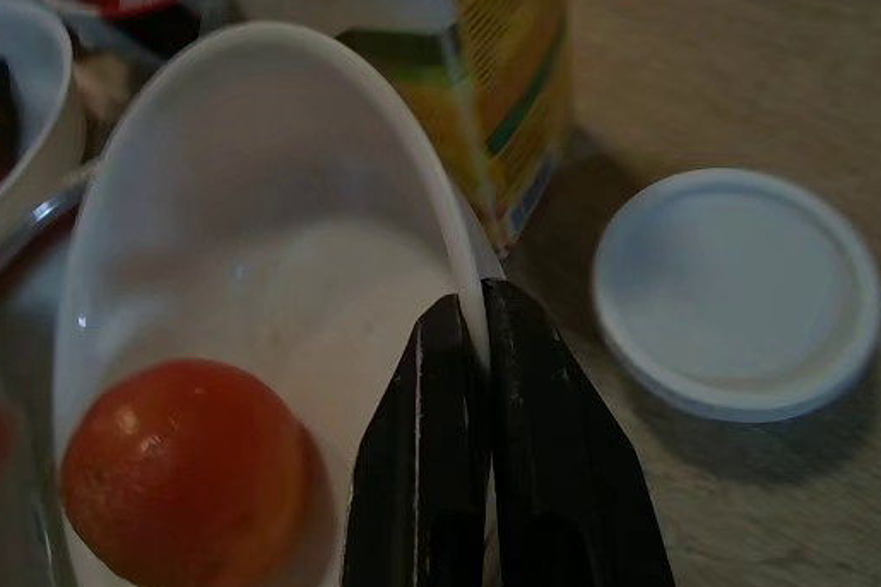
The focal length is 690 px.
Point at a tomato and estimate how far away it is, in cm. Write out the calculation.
Pixel: (185, 476)
Edges: (90, 411), (288, 543)
Span in pixels = sqrt((288 - 90)^2 + (543 - 411)^2) = 238 px
Real span: about 5.2 cm
Depth = focal length * real span / span in pixels = 690 * 5.2 / 238 = 15.1 cm
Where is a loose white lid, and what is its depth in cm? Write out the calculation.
Pixel: (738, 293)
Edges: (738, 170), (738, 421)
Span in pixels = 421 - 170 = 251 px
Real span: about 7.0 cm
Depth = focal length * real span / span in pixels = 690 * 7.0 / 251 = 19.2 cm
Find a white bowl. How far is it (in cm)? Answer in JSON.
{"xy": [245, 183], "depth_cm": 16.9}
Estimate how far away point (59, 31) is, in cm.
30.7
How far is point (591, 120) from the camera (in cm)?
25.6
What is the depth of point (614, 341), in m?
0.18
